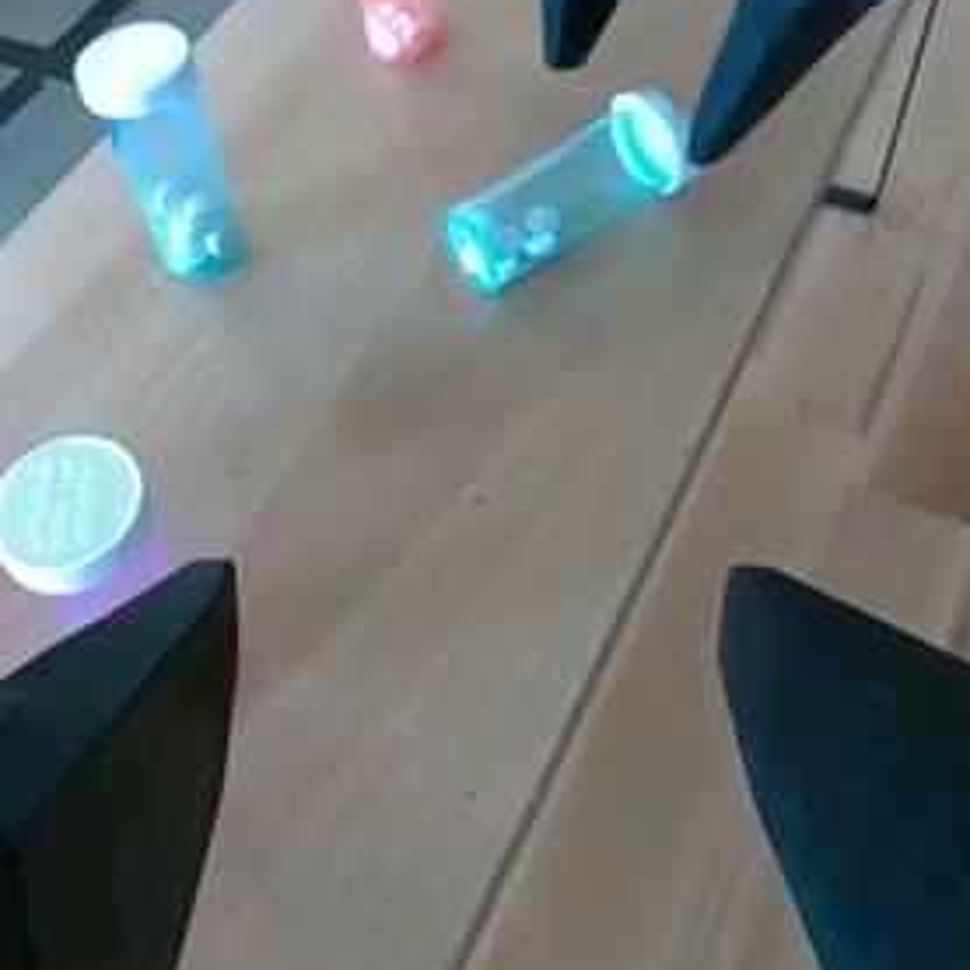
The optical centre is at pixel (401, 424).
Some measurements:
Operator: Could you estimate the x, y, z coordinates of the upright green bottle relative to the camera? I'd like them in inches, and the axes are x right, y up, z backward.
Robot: (-2.2, 2.5, -10.4)
